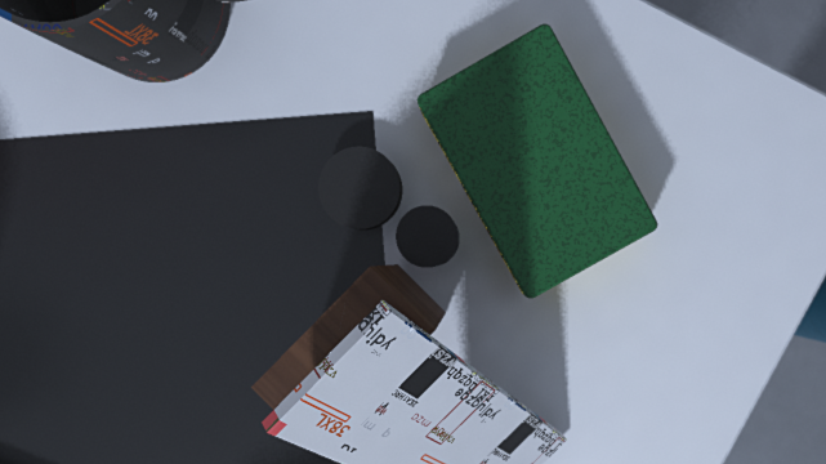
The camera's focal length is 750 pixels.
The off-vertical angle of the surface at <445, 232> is 90 degrees.
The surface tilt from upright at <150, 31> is 1 degree.
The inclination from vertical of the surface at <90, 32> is 0 degrees.
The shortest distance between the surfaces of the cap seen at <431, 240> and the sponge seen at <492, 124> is 11 mm.
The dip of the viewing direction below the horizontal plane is 85 degrees.
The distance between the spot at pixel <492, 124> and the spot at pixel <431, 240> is 55 mm.
